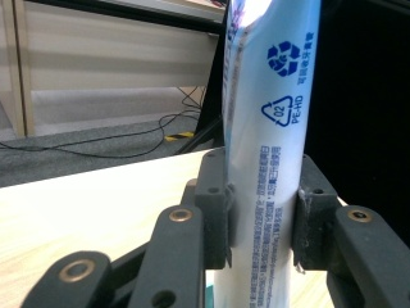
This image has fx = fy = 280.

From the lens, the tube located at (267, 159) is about 76 millimetres away.
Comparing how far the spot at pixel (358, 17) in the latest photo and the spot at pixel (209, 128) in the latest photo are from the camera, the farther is the spot at pixel (209, 128) in the latest photo.
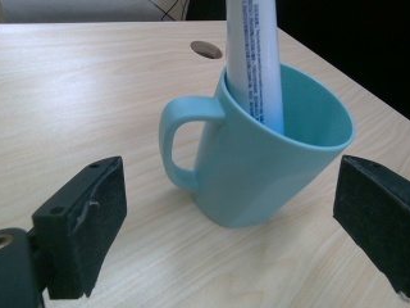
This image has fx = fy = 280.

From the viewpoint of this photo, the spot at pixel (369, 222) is 82 millimetres away.
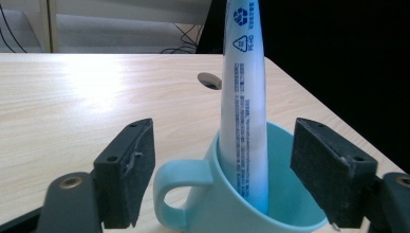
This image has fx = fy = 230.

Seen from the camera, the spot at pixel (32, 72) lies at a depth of 267 millimetres.
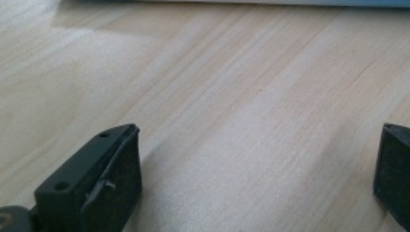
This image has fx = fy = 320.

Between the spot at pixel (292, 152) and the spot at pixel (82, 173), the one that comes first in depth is the spot at pixel (82, 173).
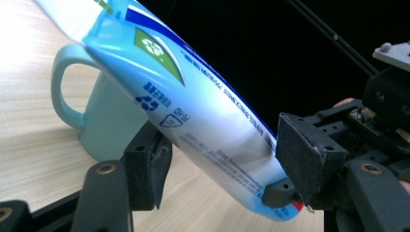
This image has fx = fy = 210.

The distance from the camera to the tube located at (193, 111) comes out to 87 millimetres.
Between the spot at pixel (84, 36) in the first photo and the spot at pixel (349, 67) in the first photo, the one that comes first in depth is the spot at pixel (349, 67) in the first photo.
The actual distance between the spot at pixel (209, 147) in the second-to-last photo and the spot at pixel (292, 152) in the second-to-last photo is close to 29 millimetres.
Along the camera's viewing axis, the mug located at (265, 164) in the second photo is 151 millimetres out.
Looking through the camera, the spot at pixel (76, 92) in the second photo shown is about 261 millimetres away.
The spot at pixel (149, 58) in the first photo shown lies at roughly 1560 millimetres from the camera.
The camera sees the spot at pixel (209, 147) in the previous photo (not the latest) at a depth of 109 millimetres.
